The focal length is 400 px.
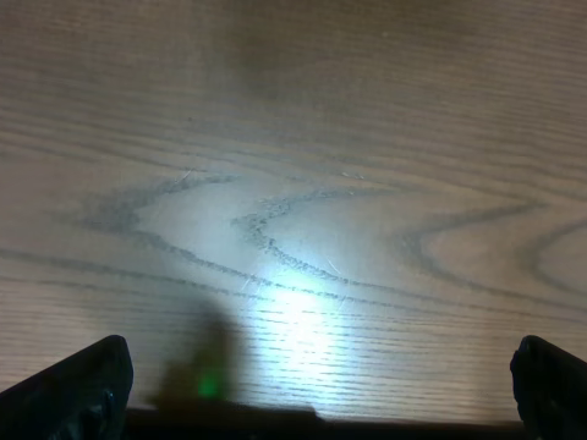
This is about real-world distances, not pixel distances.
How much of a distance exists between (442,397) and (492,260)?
12.7 centimetres

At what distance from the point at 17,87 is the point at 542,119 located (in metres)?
0.34

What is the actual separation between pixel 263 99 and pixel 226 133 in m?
0.03

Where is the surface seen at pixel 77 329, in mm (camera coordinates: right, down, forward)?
(-154, 78, 292)

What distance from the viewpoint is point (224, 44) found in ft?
0.80

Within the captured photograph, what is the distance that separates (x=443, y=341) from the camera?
1.017 feet

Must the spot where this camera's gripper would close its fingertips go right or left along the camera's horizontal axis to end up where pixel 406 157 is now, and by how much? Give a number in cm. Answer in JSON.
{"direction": "right", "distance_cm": 7.2}

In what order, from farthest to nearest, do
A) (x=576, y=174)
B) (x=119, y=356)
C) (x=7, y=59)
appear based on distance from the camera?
(x=576, y=174) > (x=7, y=59) > (x=119, y=356)

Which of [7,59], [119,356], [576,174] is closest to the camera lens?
[119,356]

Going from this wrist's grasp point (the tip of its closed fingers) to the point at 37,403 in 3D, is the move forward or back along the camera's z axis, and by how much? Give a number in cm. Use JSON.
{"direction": "back", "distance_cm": 2.3}

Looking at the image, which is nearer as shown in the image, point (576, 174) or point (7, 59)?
point (7, 59)

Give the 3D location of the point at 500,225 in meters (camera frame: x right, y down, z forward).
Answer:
(0.153, 0.004, 0.284)

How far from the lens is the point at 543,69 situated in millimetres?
253

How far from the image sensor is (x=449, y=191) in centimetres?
27.4

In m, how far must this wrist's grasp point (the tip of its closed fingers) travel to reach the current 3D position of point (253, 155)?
0.19

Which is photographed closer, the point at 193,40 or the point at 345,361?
the point at 193,40

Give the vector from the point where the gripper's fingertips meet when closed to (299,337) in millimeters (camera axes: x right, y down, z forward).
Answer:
(0, 56, 207)

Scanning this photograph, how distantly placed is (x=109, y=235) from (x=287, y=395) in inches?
7.14

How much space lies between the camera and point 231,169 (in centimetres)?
26.4

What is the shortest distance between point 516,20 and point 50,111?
29.7 centimetres

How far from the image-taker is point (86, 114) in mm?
251

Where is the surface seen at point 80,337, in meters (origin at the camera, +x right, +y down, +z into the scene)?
(-0.153, 0.085, 0.294)

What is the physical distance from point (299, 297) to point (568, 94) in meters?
0.23

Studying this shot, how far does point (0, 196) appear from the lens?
0.862 feet

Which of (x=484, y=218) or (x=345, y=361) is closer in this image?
(x=484, y=218)

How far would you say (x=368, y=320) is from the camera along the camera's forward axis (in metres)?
0.30

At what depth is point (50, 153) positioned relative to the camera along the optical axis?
25.6cm
